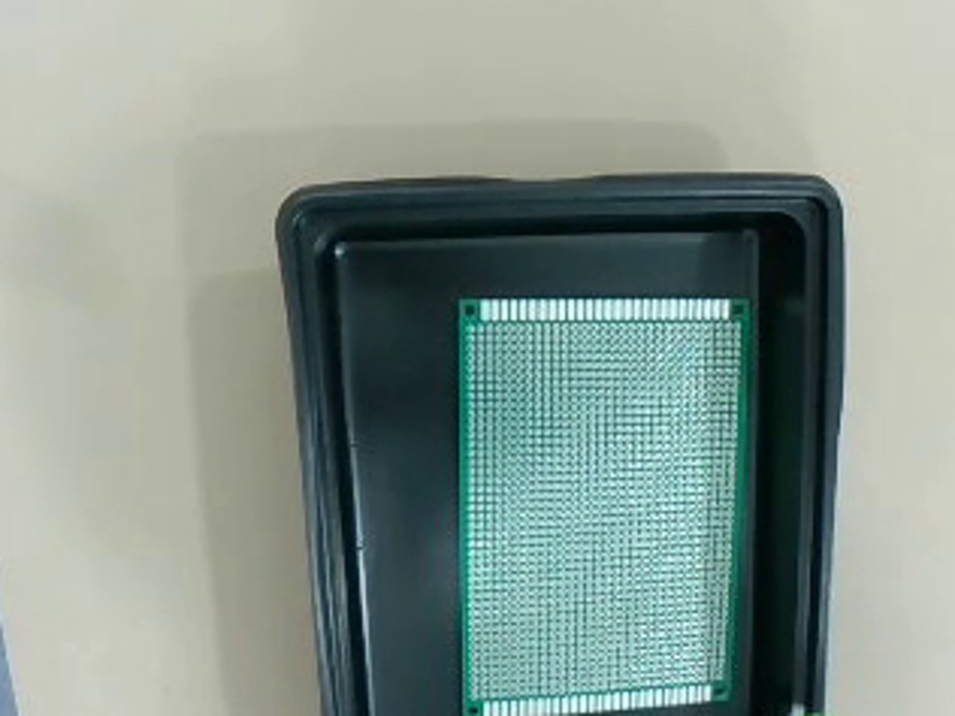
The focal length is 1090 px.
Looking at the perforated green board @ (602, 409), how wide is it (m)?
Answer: About 0.079 metres, judging by the image.
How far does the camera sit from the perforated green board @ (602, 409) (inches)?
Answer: 11.5 inches.
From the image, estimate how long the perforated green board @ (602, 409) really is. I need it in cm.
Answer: Probably 11.8 centimetres.
